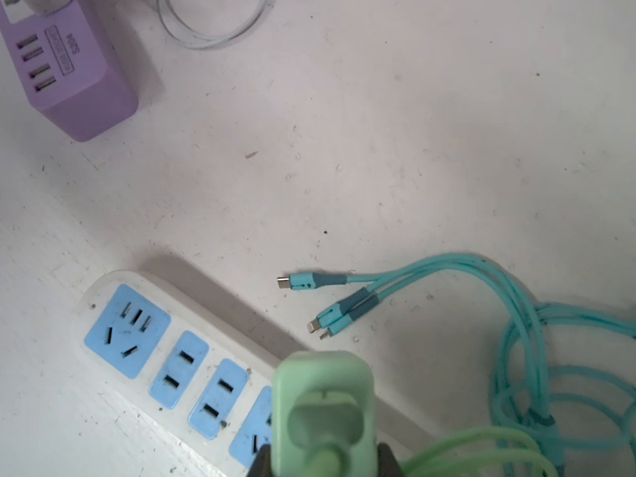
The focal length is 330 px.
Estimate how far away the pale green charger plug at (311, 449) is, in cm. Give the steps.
Physical span ≈ 2.4 cm
Edge pixels: (272, 450), (375, 449)
Span in pixels = √((375 - 272)² + (450 - 449)²) = 103 px
Depth = focal length × physical span / span in pixels = 330 × 2.4 / 103 = 7.7 cm
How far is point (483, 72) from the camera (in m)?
0.214
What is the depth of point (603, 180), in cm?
19.8
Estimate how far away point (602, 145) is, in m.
0.202
